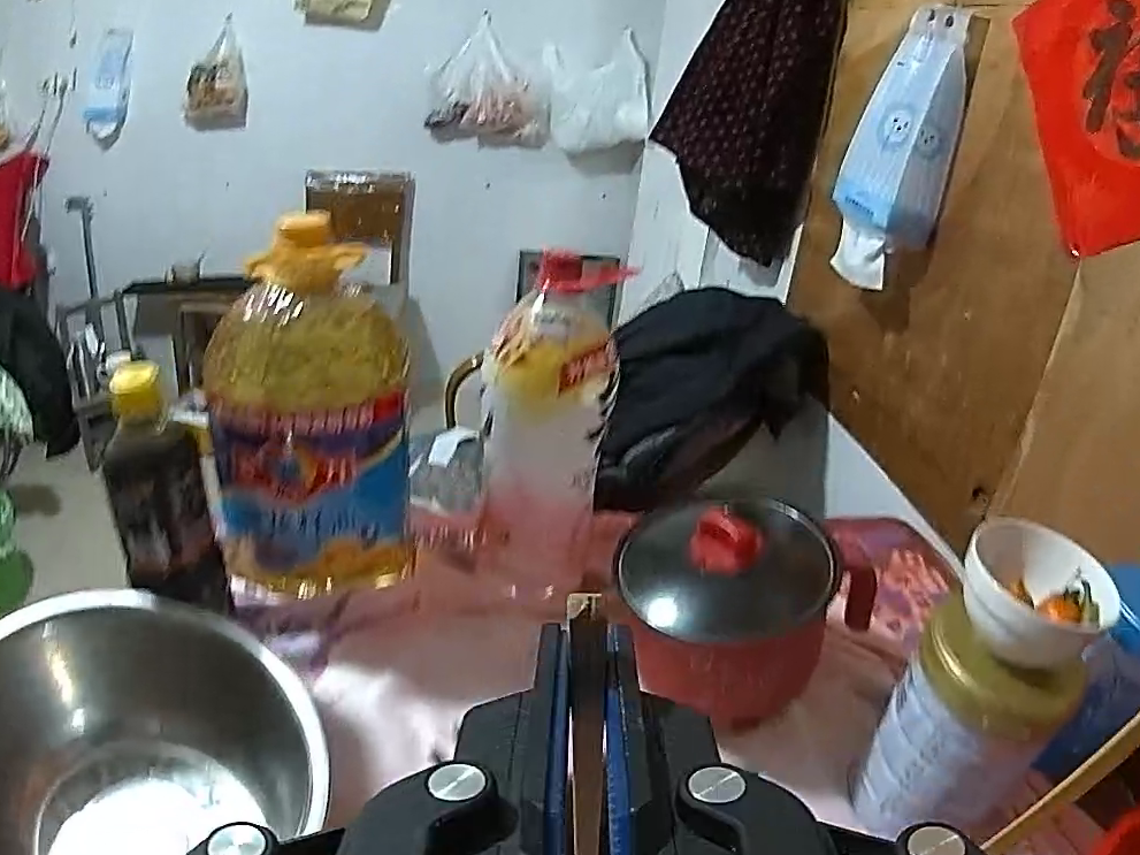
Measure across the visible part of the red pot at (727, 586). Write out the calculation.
Actual size ~ 18.1 cm
Opposite edges: (647, 517), (810, 678)
Apparent size = sqrt((810 - 647)**2 + (678 - 517)**2) = 229 px
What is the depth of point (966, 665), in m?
0.392
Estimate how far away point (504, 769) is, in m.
0.086
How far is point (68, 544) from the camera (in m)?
1.620
